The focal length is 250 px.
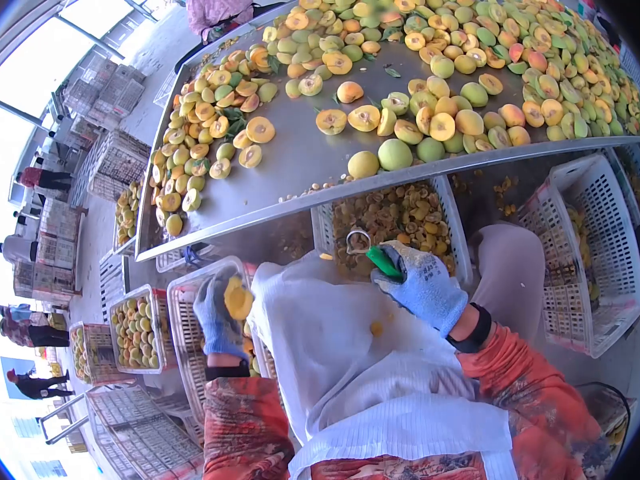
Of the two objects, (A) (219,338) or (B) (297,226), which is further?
(B) (297,226)

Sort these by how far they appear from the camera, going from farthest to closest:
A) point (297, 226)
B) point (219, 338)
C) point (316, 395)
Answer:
1. point (297, 226)
2. point (316, 395)
3. point (219, 338)

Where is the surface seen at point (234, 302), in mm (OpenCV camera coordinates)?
(-136, 101, 369)

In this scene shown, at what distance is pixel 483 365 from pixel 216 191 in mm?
691

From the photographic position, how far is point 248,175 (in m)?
0.590

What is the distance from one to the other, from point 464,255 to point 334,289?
308 millimetres

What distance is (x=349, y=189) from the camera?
16.40 inches

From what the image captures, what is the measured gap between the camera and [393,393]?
0.926 feet

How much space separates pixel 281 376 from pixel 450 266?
0.490 meters

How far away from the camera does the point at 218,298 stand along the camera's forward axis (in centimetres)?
32.9

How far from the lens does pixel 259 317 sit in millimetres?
465

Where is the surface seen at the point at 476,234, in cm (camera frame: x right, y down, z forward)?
(47.7, -1.9, 64.1)

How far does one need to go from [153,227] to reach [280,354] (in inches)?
24.80

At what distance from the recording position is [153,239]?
69.1 cm

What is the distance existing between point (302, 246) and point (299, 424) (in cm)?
65.5

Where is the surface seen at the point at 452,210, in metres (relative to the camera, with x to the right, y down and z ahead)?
(0.319, -0.072, 0.527)

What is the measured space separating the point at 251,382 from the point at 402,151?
0.471 m

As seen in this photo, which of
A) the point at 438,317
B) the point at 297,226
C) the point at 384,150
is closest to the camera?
the point at 438,317

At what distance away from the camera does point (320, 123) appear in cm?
49.5

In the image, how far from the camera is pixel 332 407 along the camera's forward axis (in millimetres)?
330

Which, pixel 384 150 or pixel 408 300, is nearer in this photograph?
pixel 408 300

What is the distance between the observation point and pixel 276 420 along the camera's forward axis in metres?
0.291
